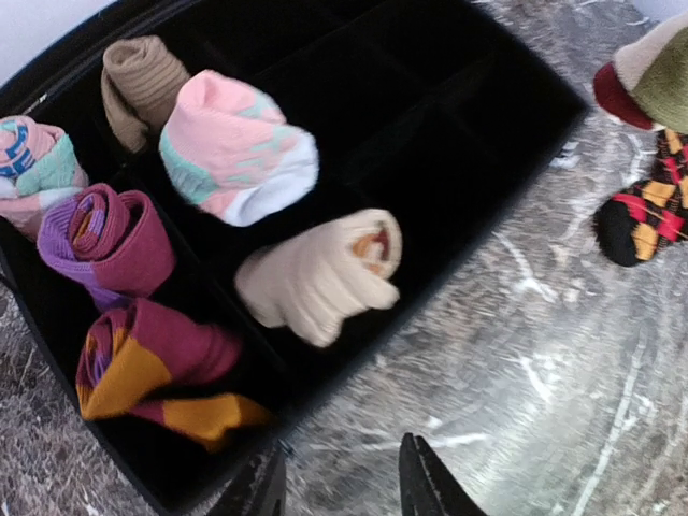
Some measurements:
Estimate the sideways and vertical offset of the black box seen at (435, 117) from the gripper's line of sight.
[A] right 60 mm, up 81 mm
[B] right 60 mm, down 81 mm
[C] left 60 mm, down 81 mm
[D] left 60 mm, up 81 mm
[A] right 60 mm, up 81 mm
Is the argyle sock seen at (641, 220) sitting left or right of the fingertips?
[A] right
[B] left
[A] right
How far away along the pointing direction is the argyle sock seen at (641, 220) from the gripper fingertips?
[A] 182 mm
[B] 328 mm
[A] 182 mm
Tell me the distance from the viewpoint to the black box.
[A] 399 mm
[B] 743 mm
[C] 214 mm
[C] 214 mm
